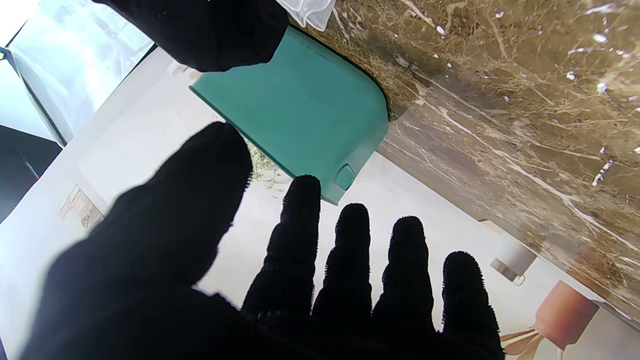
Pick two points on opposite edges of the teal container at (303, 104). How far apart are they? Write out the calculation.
True size ≈ 14.3 cm
Opposite edges: (260, 149), (341, 57)
Size in the image = √((341 - 260)² + (149 - 57)²) = 123 px
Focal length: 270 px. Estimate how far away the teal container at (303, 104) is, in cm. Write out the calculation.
Depth = focal length × true size / size in the image = 270 × 14.3 / 123 = 31.4 cm
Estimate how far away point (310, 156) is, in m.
0.303
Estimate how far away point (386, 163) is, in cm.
65.4
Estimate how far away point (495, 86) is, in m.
0.197
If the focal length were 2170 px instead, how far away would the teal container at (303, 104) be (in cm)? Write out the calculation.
Depth = focal length × true size / size in the image = 2170 × 14.3 / 123 = 252.3 cm
